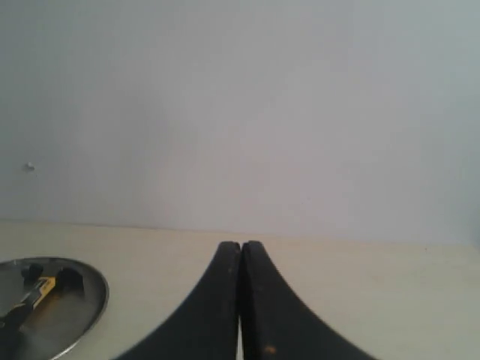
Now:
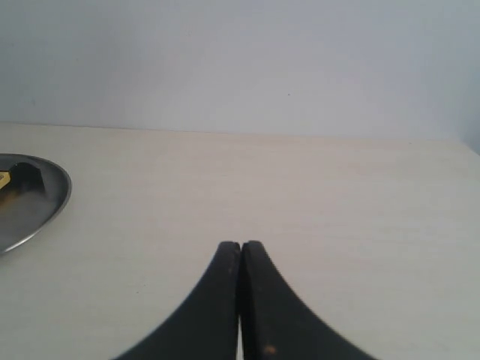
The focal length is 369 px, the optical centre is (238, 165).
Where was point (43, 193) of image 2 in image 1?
[82, 296]
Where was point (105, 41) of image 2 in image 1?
[143, 155]
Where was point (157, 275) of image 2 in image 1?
out of view
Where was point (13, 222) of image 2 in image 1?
[57, 328]
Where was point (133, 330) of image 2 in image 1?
out of view
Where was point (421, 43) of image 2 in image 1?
[421, 156]
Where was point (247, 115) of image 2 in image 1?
[265, 216]
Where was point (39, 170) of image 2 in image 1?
[82, 276]
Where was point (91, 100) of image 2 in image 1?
[127, 202]
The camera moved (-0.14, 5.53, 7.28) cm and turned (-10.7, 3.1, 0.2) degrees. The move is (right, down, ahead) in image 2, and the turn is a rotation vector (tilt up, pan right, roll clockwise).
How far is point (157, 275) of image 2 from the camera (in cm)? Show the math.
Match in image 1: out of view, so can't triangulate
Estimated depth: about 37.5 cm
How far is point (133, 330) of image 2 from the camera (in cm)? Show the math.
Match in image 1: out of view, so can't triangulate
Estimated depth: about 32.0 cm
